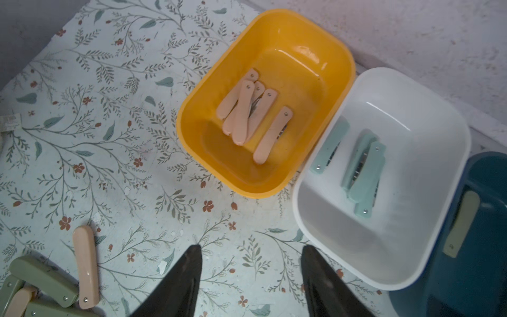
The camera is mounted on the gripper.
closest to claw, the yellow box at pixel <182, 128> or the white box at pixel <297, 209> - the white box
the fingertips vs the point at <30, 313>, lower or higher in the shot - higher
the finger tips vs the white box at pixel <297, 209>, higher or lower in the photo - lower
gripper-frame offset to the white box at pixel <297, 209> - 5.4 cm to the right, 5.9 cm down, 9.9 cm forward
